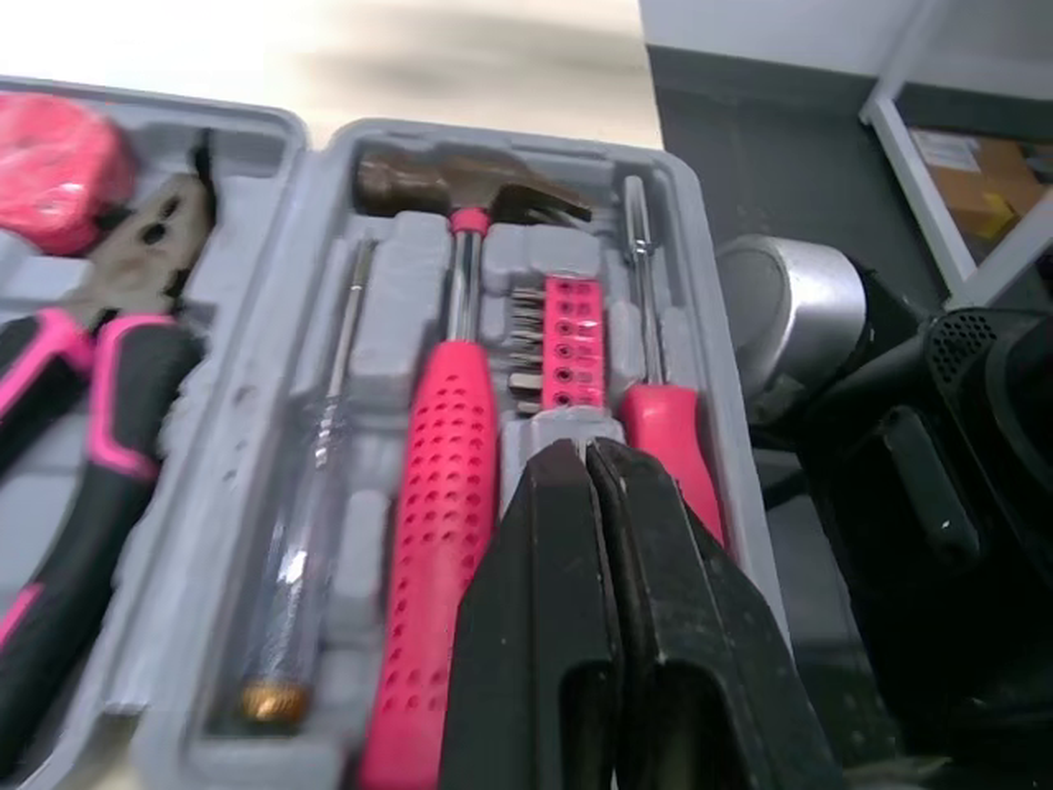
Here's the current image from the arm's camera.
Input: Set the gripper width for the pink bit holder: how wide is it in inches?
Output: About 0.6 inches.
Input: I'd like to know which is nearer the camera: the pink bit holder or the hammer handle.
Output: The hammer handle.
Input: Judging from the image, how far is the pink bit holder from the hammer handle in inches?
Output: About 2.3 inches.
